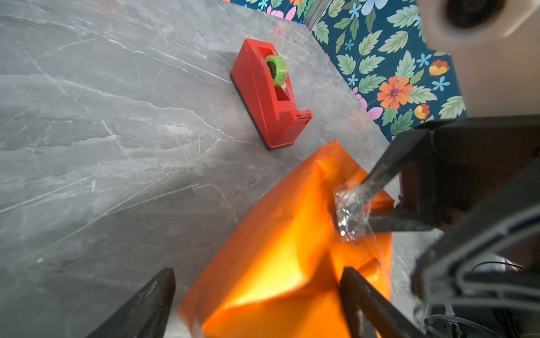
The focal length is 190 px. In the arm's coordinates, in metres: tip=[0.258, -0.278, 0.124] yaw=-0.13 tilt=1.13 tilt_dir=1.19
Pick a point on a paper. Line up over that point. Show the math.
Paper: pixel (277, 249)
Where the gripper would land: (261, 276)
Gap right in the image ≈ -0.001 m
Gap up in the image ≈ 0.008 m
Image right, in the arm's axes = (cos(yaw), sin(yaw)) = (cos(-0.13), sin(-0.13)) = (0.992, -0.130)
Image up, in the arm's axes = (-sin(yaw), cos(yaw)) = (0.130, 0.992)
Move = gap right * image right + gap up * image up = -0.001 * (0.992, -0.130) + 0.008 * (0.130, 0.992) = (0.000, 0.008) m
New position = tip + move = (0.258, -0.278) + (0.000, 0.008) = (0.258, -0.270) m
Length of the move = sqrt(0.000^2 + 0.008^2) = 0.008 m
Lined up already (within 0.02 m)? 0.008 < 0.02, so yes
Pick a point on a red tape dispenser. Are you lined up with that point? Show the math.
Red tape dispenser: pixel (271, 94)
Where the gripper would land: (261, 276)
Gap right in the image ≈ 0.041 m
Gap up in the image ≈ 0.226 m
Image right, in the arm's axes = (cos(yaw), sin(yaw)) = (cos(-0.13), sin(-0.13)) = (0.992, -0.130)
Image up, in the arm's axes = (-sin(yaw), cos(yaw)) = (0.130, 0.992)
Move = gap right * image right + gap up * image up = 0.041 * (0.992, -0.130) + 0.226 * (0.130, 0.992) = (0.070, 0.219) m
New position = tip + move = (0.258, -0.278) + (0.070, 0.219) = (0.328, -0.059) m
Length of the move = sqrt(0.070^2 + 0.219^2) = 0.230 m
Lined up (within 0.02 m)? 0.230 >= 0.02, so no
